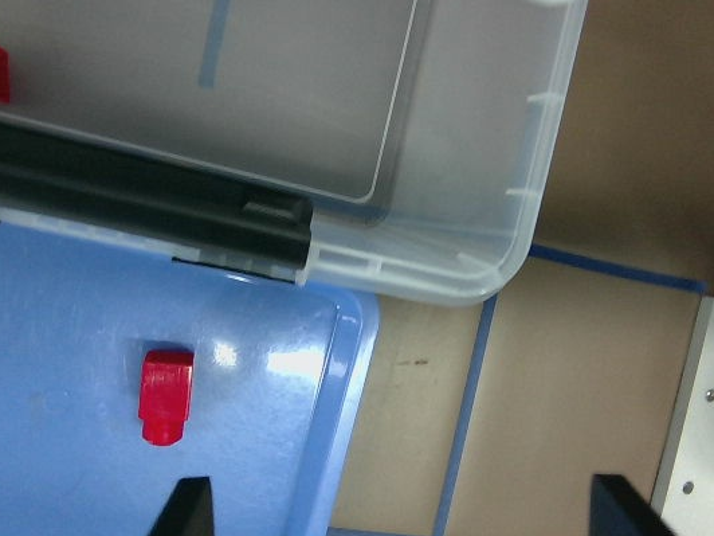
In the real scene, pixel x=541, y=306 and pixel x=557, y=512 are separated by 0.17 m, point to point.
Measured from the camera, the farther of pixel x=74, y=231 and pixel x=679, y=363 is pixel x=679, y=363.
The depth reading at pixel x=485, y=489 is 0.49 m.
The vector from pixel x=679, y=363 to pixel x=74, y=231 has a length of 0.48 m.
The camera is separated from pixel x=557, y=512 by 0.51 m.
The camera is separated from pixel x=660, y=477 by 0.53 m.
